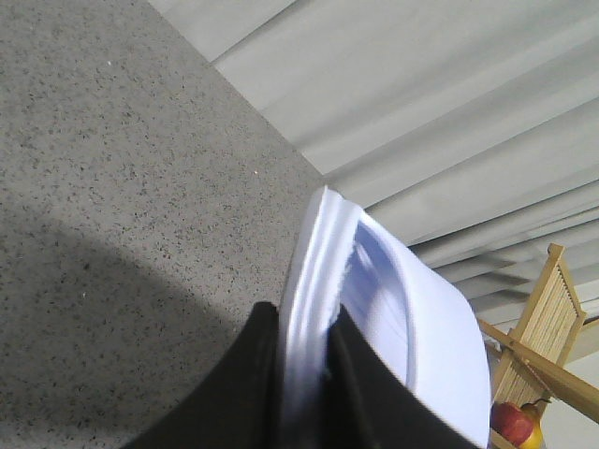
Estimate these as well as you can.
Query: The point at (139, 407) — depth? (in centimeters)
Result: Around 27.9 centimeters.
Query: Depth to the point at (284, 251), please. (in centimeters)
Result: 51.5 centimeters or so.
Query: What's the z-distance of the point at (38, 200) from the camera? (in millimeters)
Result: 275 millimeters, roughly.
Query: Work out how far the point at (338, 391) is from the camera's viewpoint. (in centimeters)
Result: 8.4 centimeters or so.
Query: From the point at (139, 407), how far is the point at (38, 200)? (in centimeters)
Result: Roughly 13.7 centimeters in a straight line.
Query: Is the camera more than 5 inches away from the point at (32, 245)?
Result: yes
